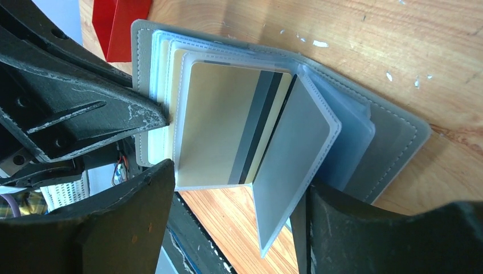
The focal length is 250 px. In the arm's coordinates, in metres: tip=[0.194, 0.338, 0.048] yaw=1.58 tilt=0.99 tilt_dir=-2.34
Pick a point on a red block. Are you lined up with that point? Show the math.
Red block: at (116, 12)
Where the gripper would land if it went straight down: (240, 161)
Error right in the picture: about -0.168 m
Error up in the picture: about 0.115 m
Picture right, in the arm's axes = (cos(yaw), sin(yaw)) = (cos(1.58), sin(1.58)) = (-0.009, 1.000)
Picture up, in the arm's axes = (-sin(yaw), cos(yaw)) = (-1.000, -0.009)
Move = error right * picture right + error up * picture up = -0.168 * (-0.009, 1.000) + 0.115 * (-1.000, -0.009) = (-0.113, -0.169) m
Target = tip + move = (0.194, 0.338) + (-0.113, -0.169) = (0.081, 0.169) m
Distance to move = sqrt((-0.113)^2 + (-0.169)^2) = 0.203 m
Lined up (within 0.02 m)? 0.203 >= 0.02, so no
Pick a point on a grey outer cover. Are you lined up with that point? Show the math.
Grey outer cover: at (403, 131)
Where the gripper would land if it went straight down: (240, 161)
Error right in the picture: about 0.080 m
Error up in the picture: about 0.029 m
Picture right, in the arm's axes = (cos(yaw), sin(yaw)) = (cos(1.58), sin(1.58)) = (-0.009, 1.000)
Picture up, in the arm's axes = (-sin(yaw), cos(yaw)) = (-1.000, -0.009)
Move = error right * picture right + error up * picture up = 0.080 * (-0.009, 1.000) + 0.029 * (-1.000, -0.009) = (-0.030, 0.080) m
Target = tip + move = (0.194, 0.338) + (-0.030, 0.080) = (0.164, 0.418) m
Distance to move = sqrt((-0.030)^2 + 0.080^2) = 0.085 m
Lined up (within 0.02 m)? 0.085 >= 0.02, so no
